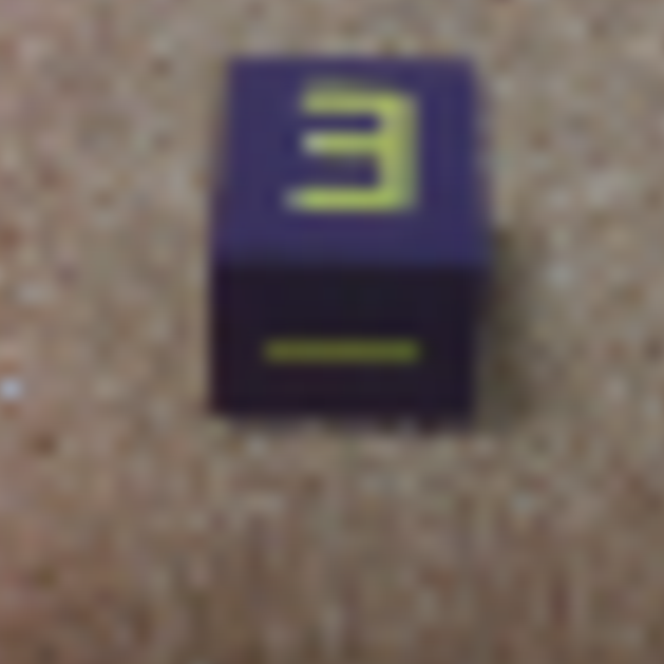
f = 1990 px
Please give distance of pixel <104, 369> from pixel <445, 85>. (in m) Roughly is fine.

about 0.06 metres

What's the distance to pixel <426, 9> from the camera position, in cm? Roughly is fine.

about 32 centimetres

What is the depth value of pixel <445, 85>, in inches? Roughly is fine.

about 10 inches

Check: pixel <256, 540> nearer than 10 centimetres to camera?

no

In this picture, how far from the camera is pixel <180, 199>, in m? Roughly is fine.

about 0.29 metres

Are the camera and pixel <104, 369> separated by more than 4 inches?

yes

